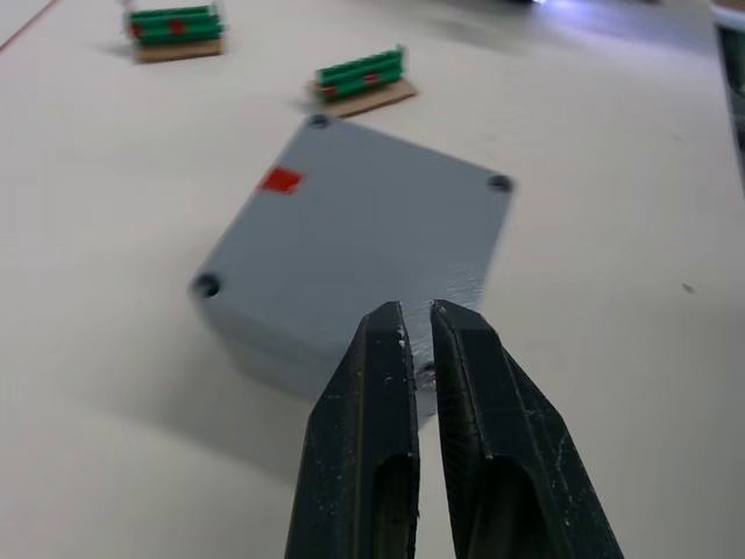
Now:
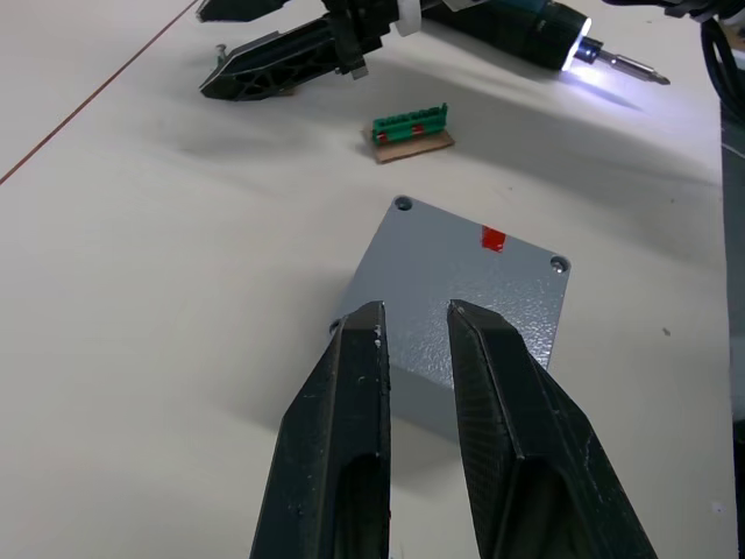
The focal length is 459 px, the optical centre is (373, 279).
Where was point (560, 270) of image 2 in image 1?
moved
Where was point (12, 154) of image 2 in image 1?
out of view
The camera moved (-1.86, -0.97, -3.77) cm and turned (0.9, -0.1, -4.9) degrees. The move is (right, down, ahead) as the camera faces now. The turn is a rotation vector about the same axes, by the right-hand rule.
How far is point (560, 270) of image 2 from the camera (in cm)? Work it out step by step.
Same point in image 1: it moved, so can't triangulate
Estimated depth ≈ 17.0 cm
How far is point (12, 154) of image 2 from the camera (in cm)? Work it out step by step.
Same point in image 1: out of view, so can't triangulate
Estimated depth ≈ 24.0 cm
